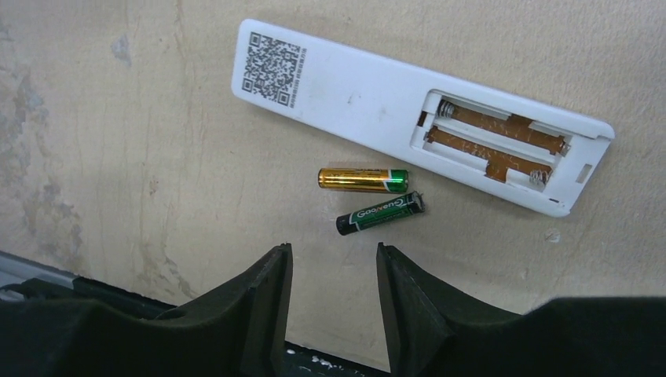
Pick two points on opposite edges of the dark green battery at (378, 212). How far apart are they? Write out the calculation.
Real size ≈ 4.3 cm
Opposite edges: (337, 225), (422, 200)
Apparent size = √((422 − 337)² + (225 − 200)²) = 89 px
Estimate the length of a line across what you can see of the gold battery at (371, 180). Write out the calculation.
Real size ≈ 4.3 cm
Opposite edges: (318, 179), (407, 181)
Apparent size = √((407 − 318)² + (181 − 179)²) = 89 px
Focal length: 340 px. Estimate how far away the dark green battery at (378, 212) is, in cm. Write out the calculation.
Distance = focal length × real size ÷ apparent size = 340 × 4.3 ÷ 89 = 16.4 cm
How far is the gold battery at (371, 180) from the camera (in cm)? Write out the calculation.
Distance = focal length × real size ÷ apparent size = 340 × 4.3 ÷ 89 = 16.4 cm
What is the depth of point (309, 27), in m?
0.157
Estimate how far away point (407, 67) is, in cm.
12.6
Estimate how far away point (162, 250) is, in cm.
24.3
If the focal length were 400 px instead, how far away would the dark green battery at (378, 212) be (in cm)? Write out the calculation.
Distance = focal length × real size ÷ apparent size = 400 × 4.3 ÷ 89 = 19.3 cm
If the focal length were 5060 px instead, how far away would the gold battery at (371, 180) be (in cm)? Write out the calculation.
Distance = focal length × real size ÷ apparent size = 5060 × 4.3 ÷ 89 = 244.5 cm
